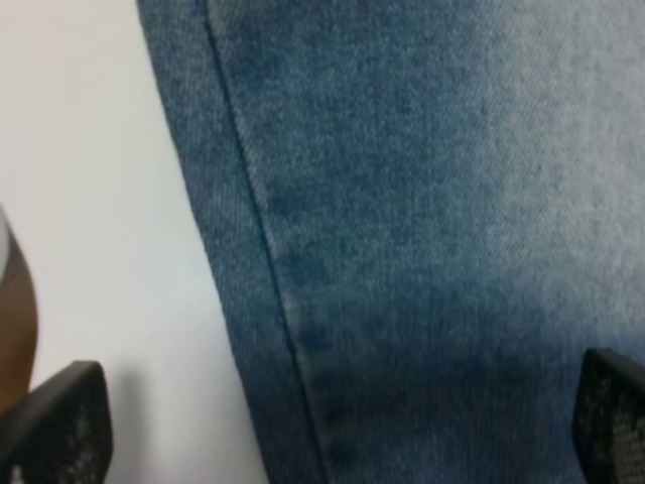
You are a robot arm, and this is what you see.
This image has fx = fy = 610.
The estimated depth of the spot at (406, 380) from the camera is 6.1 inches.
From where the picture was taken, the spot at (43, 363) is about 6.0 inches away.
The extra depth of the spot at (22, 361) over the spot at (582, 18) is 0.9 inches.
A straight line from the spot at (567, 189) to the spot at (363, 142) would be 1.9 inches long.
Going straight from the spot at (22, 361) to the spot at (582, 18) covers 5.9 inches.
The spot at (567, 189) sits 5.5 inches from the camera.
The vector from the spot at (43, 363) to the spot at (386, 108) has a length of 4.1 inches.
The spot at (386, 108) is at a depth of 5.3 inches.
